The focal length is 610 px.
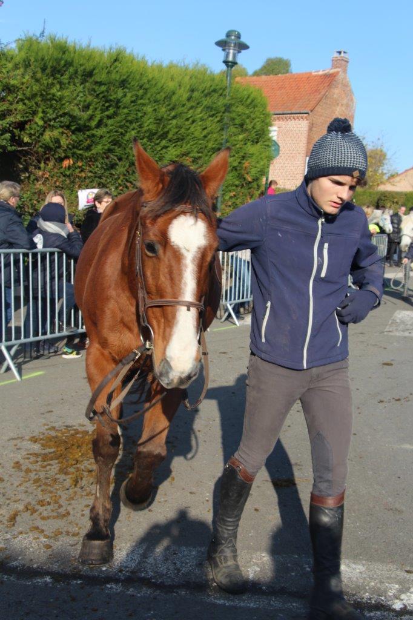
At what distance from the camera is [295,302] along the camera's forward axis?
2848mm

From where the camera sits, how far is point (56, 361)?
7453 millimetres

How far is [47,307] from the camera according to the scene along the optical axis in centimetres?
714

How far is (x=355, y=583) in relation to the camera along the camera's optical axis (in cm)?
311

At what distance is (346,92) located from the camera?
42.3 meters

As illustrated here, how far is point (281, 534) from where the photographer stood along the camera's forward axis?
11.8ft

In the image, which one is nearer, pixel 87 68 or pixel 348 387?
pixel 348 387

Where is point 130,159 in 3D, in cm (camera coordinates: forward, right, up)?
(1054, -131, 260)

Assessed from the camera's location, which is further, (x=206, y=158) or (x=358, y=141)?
(x=206, y=158)

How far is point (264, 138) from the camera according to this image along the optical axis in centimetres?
1428

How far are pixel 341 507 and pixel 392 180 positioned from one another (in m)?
53.0

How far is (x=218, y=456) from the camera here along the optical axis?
15.5 feet

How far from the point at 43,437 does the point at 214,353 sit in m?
3.43

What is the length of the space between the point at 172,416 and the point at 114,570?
2.99 ft

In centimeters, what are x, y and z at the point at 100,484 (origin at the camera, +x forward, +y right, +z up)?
(346, -60, -99)

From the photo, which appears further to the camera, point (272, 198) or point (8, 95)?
point (8, 95)

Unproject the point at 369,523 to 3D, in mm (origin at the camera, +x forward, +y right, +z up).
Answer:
(3770, 1009, -1320)

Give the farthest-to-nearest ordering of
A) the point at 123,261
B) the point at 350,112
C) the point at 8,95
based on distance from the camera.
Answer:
the point at 350,112
the point at 8,95
the point at 123,261

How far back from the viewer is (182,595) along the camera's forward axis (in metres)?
2.95

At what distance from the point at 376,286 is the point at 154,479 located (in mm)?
2125

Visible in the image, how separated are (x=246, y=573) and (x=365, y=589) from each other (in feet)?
1.98

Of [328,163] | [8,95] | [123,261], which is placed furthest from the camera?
[8,95]

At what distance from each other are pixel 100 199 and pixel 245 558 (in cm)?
550
